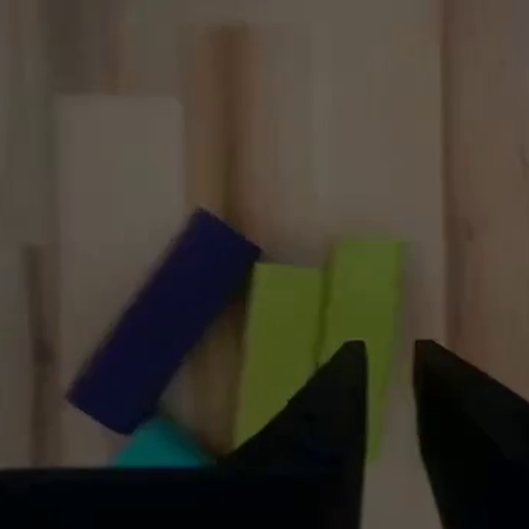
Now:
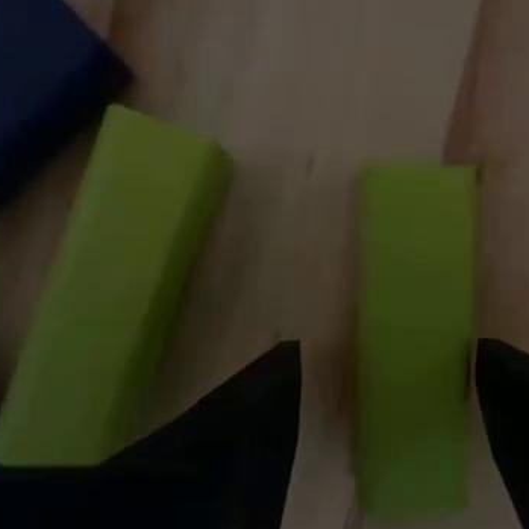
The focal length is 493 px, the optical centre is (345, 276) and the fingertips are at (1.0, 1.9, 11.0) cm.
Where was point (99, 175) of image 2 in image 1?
[260, 308]
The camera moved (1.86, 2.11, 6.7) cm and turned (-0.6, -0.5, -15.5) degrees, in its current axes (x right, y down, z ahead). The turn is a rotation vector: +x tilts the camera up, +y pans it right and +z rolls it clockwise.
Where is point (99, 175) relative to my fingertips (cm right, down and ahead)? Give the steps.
Match in image 1: (260, 308)
Lens distortion: small
With the camera's turn undone = (260, 308) rotated by (0.6, 0.5, 15.5) degrees = (260, 280)
Disparity in x = 260 - 99 = 161 px
Pixels from centre = 260 - 345 = -85 px
Depth = (focal length · move right - pixels from centre · move ahead) / disparity = (493 · 1.86 - (-85) · 6.7) / 161 = (916.98 - (-569.5)) / 161 = 1486.48 / 161 = 9.2 cm
Right of the camera = (x - centre x) · depth / focal length = (99 - 345) · 9.2 / 493 = -4.6 cm
Down from the camera = (y - centre y) · depth / focal length = (175 - 276) · 9.2 / 493 = -1.9 cm
From the fingertips = (right, down, depth) - fingertips = (-4.6, -1.9, 9.2) - (1.0, 1.9, 11.0) = (-5.6, -3.8, -1.8) cm
Between the fingers? no
